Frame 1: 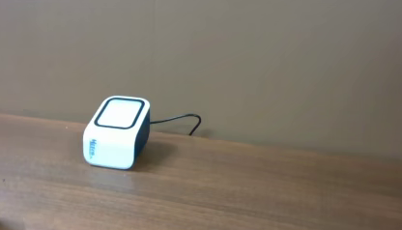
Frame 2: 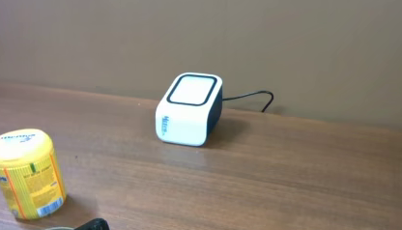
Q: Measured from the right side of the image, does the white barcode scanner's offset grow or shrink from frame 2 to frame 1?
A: grow
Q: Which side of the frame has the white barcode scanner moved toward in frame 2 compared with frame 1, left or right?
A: right
